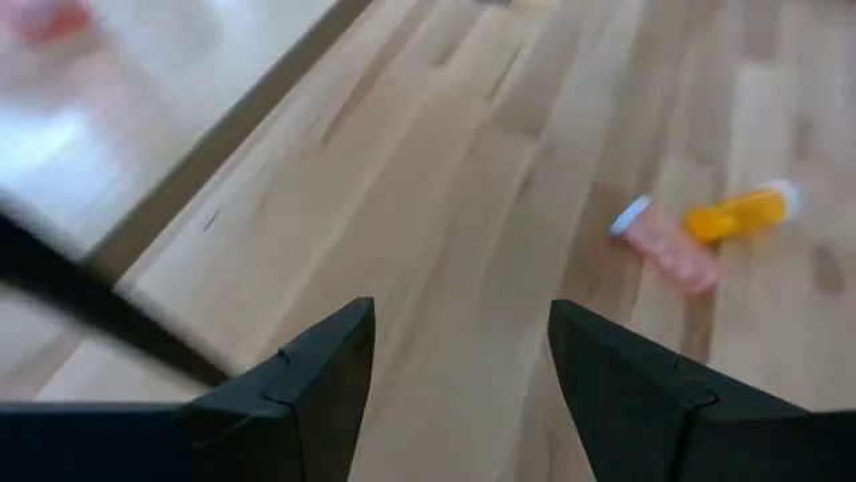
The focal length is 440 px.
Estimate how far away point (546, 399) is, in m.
0.226
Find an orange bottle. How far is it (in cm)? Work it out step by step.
Pixel: (753, 212)
Endpoints: (688, 231), (799, 194)
Size in the image = sqrt((799 - 688)^2 + (231 - 194)^2) = 117 px
Physical size ≈ 6.8 cm
Depth = focal length * physical size / size in the image = 440 * 6.8 / 117 = 25.6 cm
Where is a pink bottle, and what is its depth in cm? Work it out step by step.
Pixel: (644, 226)
Endpoints: (625, 211), (711, 288)
Size in the image = sqrt((711 - 625)^2 + (288 - 211)^2) = 115 px
Physical size ≈ 7.0 cm
Depth = focal length * physical size / size in the image = 440 * 7.0 / 115 = 26.8 cm
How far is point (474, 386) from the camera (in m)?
0.227
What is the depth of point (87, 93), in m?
0.326
